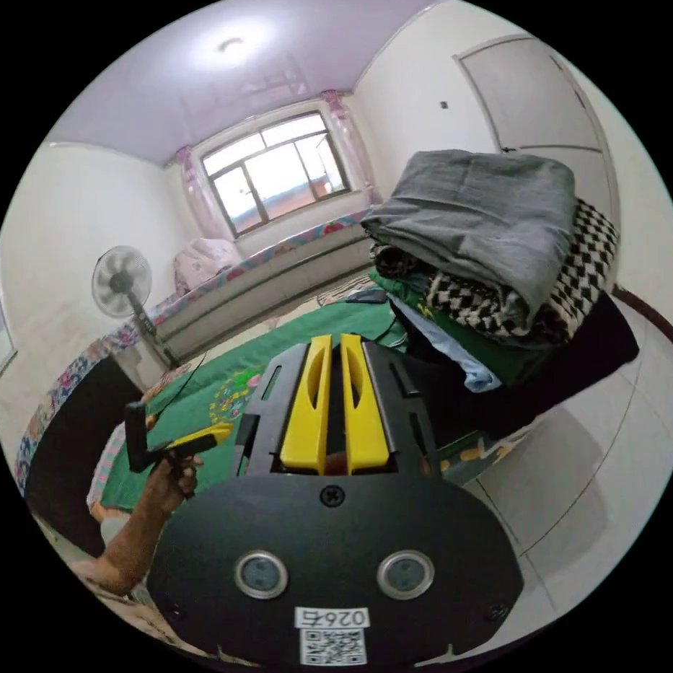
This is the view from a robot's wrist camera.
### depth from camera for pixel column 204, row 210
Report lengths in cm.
Roughly 244.2 centimeters.

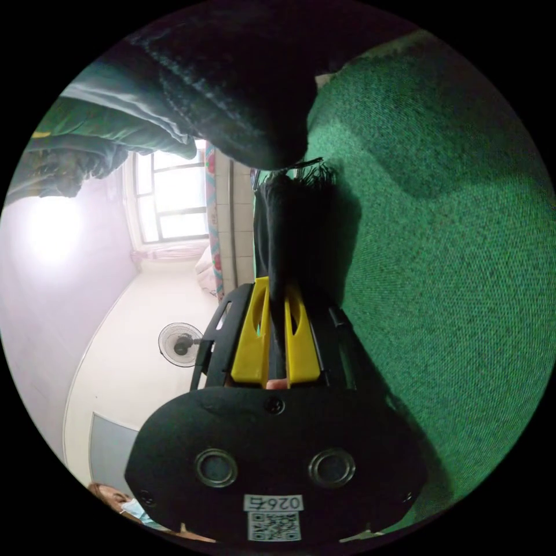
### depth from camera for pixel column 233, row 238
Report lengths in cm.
Roughly 135.2 centimeters.

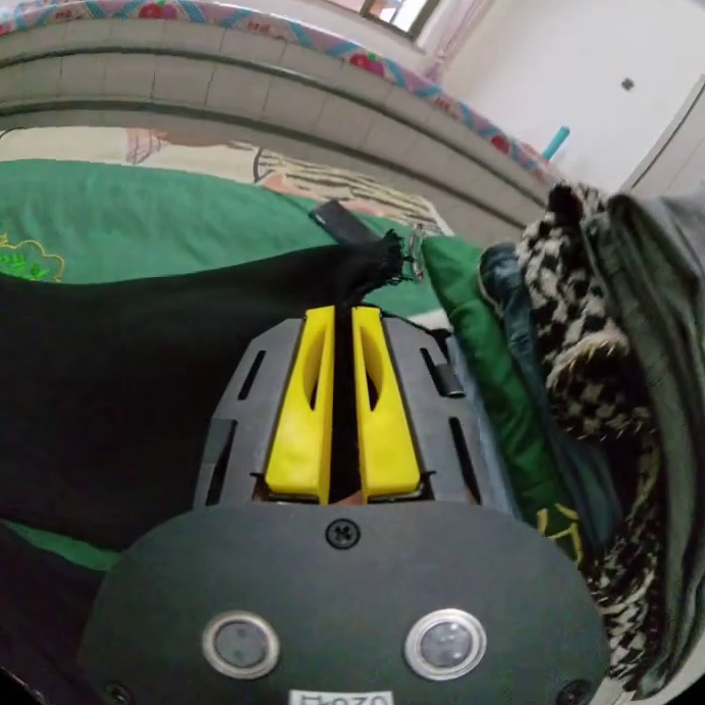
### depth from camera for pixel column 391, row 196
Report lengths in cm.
Roughly 81.6 centimeters.

